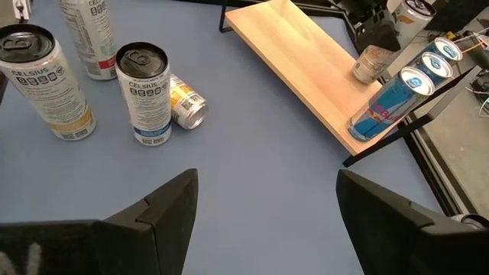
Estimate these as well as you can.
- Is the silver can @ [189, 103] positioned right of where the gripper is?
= No
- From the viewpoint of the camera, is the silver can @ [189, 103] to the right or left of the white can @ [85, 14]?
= right
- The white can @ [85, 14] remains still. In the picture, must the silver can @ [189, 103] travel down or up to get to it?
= up
